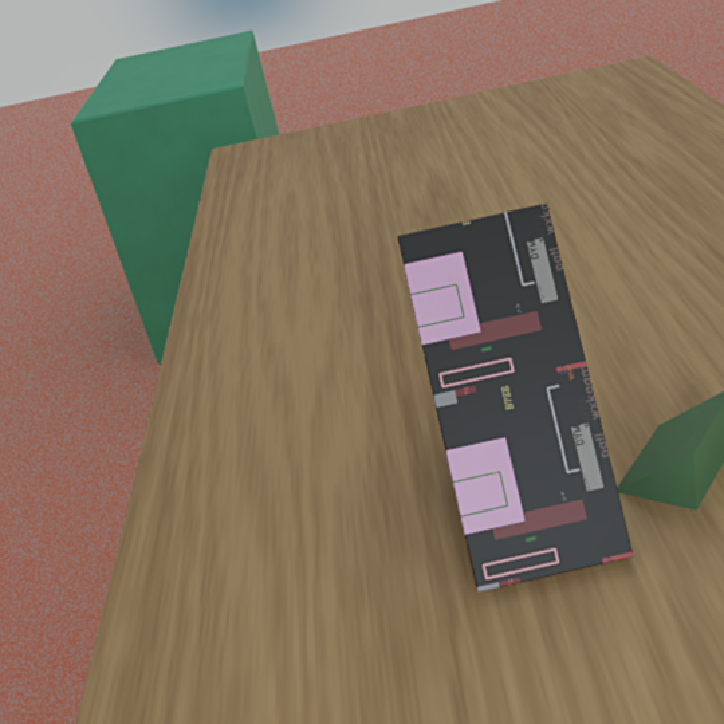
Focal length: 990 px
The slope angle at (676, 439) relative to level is 39°.
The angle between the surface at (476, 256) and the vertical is 36°.
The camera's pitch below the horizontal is 29°.
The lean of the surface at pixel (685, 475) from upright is 0°.
